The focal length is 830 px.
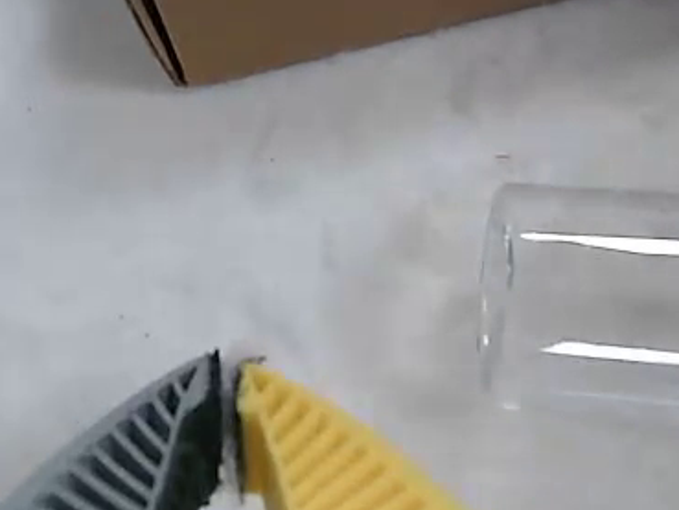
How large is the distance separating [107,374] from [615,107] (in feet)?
0.442

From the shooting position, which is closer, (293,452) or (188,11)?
(293,452)

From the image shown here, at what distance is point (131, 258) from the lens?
0.198 metres

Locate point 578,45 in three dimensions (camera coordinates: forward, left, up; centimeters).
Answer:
(21.0, -5.9, 5.2)

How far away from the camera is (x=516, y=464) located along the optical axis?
0.553 ft

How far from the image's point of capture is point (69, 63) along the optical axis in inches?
8.99

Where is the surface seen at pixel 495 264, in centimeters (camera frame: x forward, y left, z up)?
(18.9, -3.5, -0.2)

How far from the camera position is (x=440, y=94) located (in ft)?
0.685

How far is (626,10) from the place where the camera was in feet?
0.699

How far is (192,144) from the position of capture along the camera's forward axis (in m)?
0.211

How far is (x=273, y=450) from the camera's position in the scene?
4.67 inches

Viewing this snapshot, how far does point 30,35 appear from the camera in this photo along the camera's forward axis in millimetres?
235

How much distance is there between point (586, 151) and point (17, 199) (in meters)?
0.141

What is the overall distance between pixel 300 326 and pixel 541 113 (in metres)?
0.079

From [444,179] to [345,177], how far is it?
0.024 metres

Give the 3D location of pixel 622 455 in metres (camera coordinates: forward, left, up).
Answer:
(0.167, -0.055, -0.039)

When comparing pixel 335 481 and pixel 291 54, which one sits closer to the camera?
pixel 335 481

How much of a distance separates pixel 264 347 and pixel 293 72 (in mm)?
75

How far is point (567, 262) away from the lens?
18.6cm

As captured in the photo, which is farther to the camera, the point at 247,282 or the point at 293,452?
the point at 247,282

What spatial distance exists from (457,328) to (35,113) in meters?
0.128
